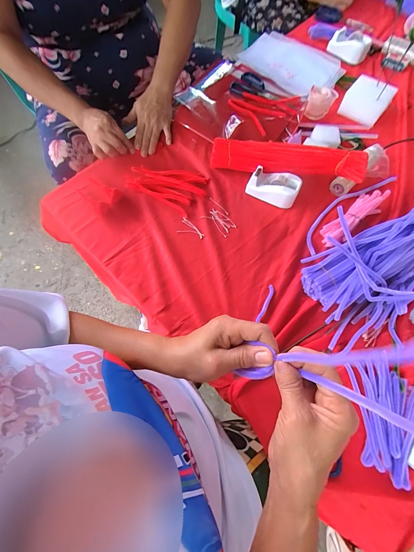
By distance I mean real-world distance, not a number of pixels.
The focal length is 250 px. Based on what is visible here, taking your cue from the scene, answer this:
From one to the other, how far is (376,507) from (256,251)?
0.414 m

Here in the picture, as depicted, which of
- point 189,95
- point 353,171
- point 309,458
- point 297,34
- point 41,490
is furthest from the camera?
point 297,34

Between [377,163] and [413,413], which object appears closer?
[413,413]

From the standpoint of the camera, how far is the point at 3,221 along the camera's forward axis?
1317 mm

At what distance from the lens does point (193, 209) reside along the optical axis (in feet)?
1.782

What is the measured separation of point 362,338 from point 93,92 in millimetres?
898

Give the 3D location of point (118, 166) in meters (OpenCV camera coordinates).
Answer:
(-0.200, -0.246, 0.567)

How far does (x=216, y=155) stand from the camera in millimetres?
545

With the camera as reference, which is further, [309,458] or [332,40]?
[332,40]

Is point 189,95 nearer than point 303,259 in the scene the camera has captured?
No

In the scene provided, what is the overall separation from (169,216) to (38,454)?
452mm

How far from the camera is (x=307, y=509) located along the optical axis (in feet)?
0.651

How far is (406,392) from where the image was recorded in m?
0.394

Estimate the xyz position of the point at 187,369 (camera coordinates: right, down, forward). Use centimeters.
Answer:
(-2.0, 9.3, 25.0)

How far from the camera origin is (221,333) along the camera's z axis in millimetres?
249

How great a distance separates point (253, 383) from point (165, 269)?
10.01 inches

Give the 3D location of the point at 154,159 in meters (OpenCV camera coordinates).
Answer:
(-0.126, -0.280, 0.601)

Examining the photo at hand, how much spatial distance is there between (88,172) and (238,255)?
399 millimetres

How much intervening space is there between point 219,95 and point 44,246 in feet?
3.345

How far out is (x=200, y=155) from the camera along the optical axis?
59.0 centimetres

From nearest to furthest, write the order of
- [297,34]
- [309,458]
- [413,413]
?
1. [309,458]
2. [413,413]
3. [297,34]

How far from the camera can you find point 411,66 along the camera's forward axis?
0.685 metres

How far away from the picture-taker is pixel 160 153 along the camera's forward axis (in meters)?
0.609
